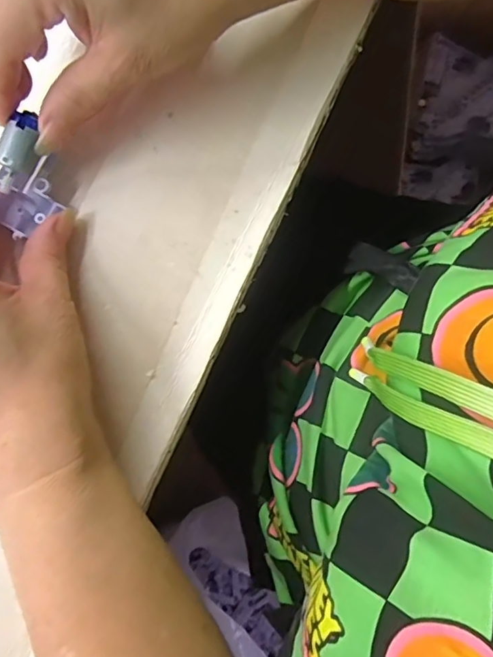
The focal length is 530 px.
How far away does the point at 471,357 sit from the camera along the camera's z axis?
20.2cm

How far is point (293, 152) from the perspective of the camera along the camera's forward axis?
26.7 centimetres

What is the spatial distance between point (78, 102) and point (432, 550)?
0.720 feet

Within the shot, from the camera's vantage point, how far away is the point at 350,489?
0.714 ft

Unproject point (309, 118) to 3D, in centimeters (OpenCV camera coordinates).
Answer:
(3.2, -10.8, 26.8)

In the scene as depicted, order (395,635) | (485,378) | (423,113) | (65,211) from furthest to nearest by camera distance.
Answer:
1. (423,113)
2. (65,211)
3. (485,378)
4. (395,635)

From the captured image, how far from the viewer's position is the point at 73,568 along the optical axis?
213 mm

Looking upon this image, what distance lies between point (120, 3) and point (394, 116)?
26.55 inches

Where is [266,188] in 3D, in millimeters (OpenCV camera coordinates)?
(10, -72, 266)

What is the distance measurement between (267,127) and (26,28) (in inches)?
4.64

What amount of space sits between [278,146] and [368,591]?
0.202 m

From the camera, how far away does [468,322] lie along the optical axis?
20.6 cm

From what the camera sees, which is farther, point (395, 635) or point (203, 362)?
point (203, 362)

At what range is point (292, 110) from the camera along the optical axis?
0.875 feet

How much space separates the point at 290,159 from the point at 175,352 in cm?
11.4

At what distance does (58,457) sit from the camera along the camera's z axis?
0.674 feet

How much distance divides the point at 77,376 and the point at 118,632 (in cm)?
10.6

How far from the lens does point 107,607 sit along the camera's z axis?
219 mm

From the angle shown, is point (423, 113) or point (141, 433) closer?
point (141, 433)

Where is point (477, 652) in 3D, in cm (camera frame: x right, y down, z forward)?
(6.8, 9.5, 15.9)

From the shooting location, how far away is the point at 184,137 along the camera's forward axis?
10.30 inches

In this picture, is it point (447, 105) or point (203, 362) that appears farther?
point (447, 105)

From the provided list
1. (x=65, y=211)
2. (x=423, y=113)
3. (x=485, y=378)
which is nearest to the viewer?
(x=485, y=378)
